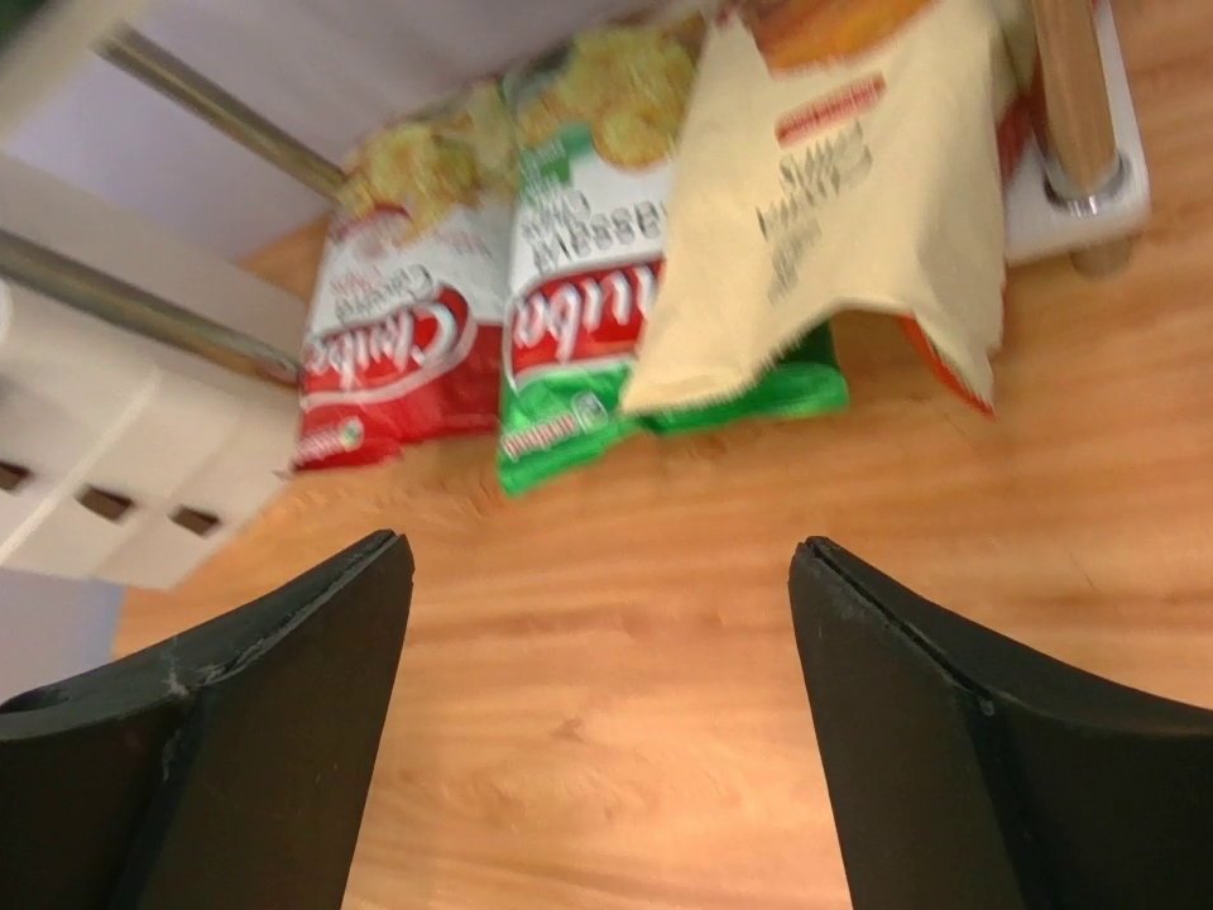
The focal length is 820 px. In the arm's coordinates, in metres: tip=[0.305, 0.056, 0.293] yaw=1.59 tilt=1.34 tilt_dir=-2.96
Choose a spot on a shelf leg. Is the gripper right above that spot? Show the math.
Shelf leg: at (1075, 85)
Where the gripper would land: (963, 694)
Gap right in the picture ≈ 0.101 m
Gap up in the picture ≈ 0.189 m
Picture right, in the arm's axes = (cos(yaw), sin(yaw)) = (cos(1.59), sin(1.59)) = (-0.019, 1.000)
Picture up, in the arm's axes = (-sin(yaw), cos(yaw)) = (-1.000, -0.019)
Move = gap right * picture right + gap up * picture up = 0.101 * (-0.019, 1.000) + 0.189 * (-1.000, -0.019) = (-0.191, 0.097) m
New position = tip + move = (0.305, 0.056) + (-0.191, 0.097) = (0.114, 0.153) m
Distance to move = sqrt((-0.191)^2 + 0.097^2) = 0.214 m
Lined up (within 0.02 m)? 0.214 >= 0.02, so no
